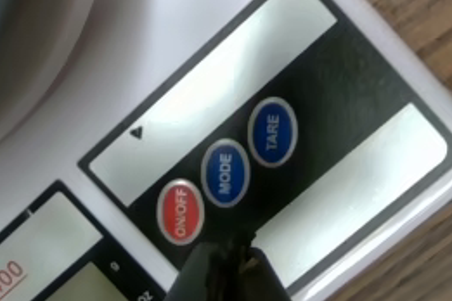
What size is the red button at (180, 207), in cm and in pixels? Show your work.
True size ≈ 1.5 cm
Edges: (180, 180), (180, 244)
Apparent size = 244 − 180 = 64 px
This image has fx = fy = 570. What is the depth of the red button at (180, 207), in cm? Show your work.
Depth = focal length × true size / apparent size = 570 × 1.5 / 64 = 13.4 cm
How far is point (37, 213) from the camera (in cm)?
13.3
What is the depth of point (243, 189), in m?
0.128
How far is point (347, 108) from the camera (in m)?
0.124
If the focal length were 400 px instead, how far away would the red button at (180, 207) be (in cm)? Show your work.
Depth = focal length × true size / apparent size = 400 × 1.5 / 64 = 9.4 cm
